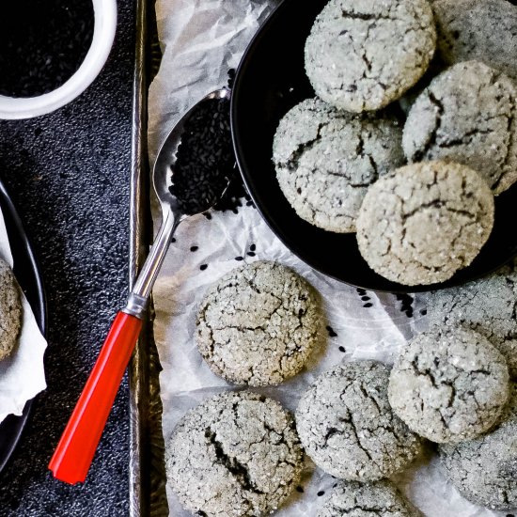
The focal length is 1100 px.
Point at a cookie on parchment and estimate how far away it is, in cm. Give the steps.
Position in the image: (259, 324)
Edges: (207, 362), (311, 286)
Size in pixels = sqrt((311 - 207)**2 + (362 - 286)**2) = 129 px
True size ~ 6.0 cm
Distance = focal length * true size / size in pixels = 1100 * 6.0 / 129 = 51.2 cm
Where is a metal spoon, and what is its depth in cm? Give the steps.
Position in the image: (125, 322)
Edges: (66, 480), (215, 91)
Size in pixels = sqrt((215 - 66)**2 + (480 - 91)**2) = 417 px
True size ~ 18.7 cm
Distance = focal length * true size / size in pixels = 1100 * 18.7 / 417 = 49.3 cm
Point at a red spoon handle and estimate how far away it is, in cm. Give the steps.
Position in the image: (96, 402)
Edges: (62, 479), (132, 316)
Size in pixels = sqrt((132 - 62)**2 + (479 - 316)**2) = 177 px
True size ~ 8.0 cm
Distance = focal length * true size / size in pixels = 1100 * 8.0 / 177 = 49.7 cm
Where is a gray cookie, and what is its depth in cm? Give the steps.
Position in the image: (425, 222)
Edges: (361, 254), (489, 189)
Size in pixels = sqrt((489 - 361)**2 + (254 - 189)**2) = 144 px
True size ~ 5.7 cm
Distance = focal length * true size / size in pixels = 1100 * 5.7 / 144 = 43.5 cm
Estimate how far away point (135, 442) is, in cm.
51.2
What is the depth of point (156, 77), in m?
0.52
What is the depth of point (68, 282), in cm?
52.8
